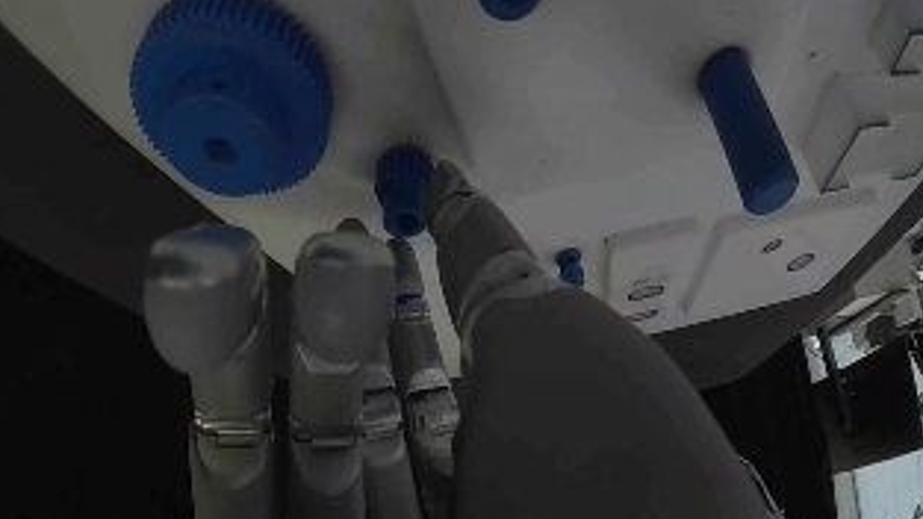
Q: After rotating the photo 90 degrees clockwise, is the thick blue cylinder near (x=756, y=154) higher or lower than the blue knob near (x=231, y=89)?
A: lower
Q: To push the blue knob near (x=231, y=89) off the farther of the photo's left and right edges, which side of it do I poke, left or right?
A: left
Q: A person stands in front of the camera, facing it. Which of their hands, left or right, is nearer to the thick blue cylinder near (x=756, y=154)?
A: left
